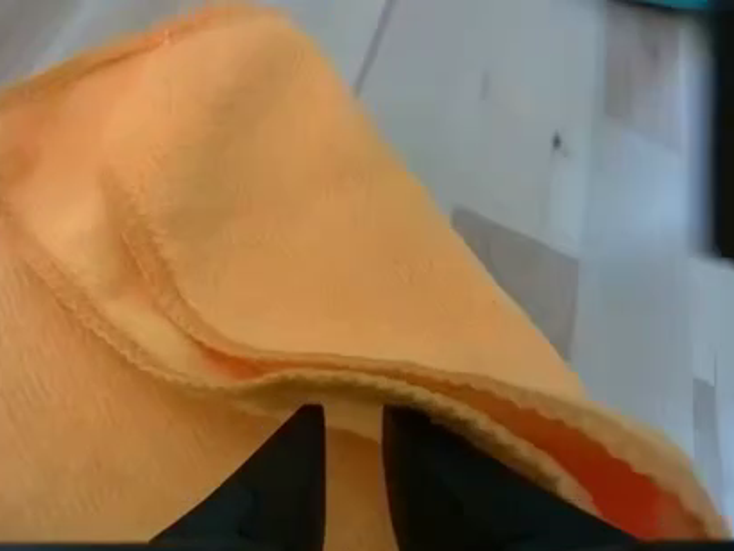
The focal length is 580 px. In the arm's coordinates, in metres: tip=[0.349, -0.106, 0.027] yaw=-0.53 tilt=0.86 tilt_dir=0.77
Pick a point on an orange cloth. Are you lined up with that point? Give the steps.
Orange cloth: pixel (54, 278)
Where the gripper would land if lowered straight down: (304, 463)
Error right in the image ≈ -0.060 m
Error up in the image ≈ 0.038 m
Image right, in the arm's axes = (cos(yaw), sin(yaw)) = (cos(-0.53), sin(-0.53)) = (0.863, -0.506)
Image up, in the arm's axes = (-sin(yaw), cos(yaw)) = (0.506, 0.863)
Move = error right · image right + error up · image up = -0.060 · (0.863, -0.506) + 0.038 · (0.506, 0.863) = (-0.033, 0.063) m
Goal = tip + move = (0.349, -0.106) + (-0.033, 0.063) = (0.316, -0.043) m
Length of the move = √((-0.033)² + 0.063²) = 0.071 m
Lined up (within 0.02 m)? 0.071 ≥ 0.02, so no
